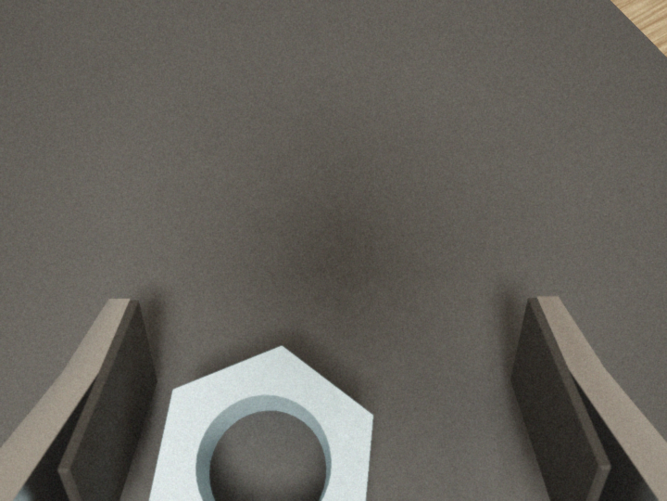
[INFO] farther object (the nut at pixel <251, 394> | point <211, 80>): Point <211, 80>.
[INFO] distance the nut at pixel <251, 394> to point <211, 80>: 0.092 metres.
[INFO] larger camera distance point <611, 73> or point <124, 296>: Point <611, 73>.
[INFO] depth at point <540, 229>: 0.160 metres.
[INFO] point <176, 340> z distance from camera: 0.143 metres.
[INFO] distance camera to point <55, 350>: 0.141 metres.
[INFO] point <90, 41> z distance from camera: 0.174 metres.
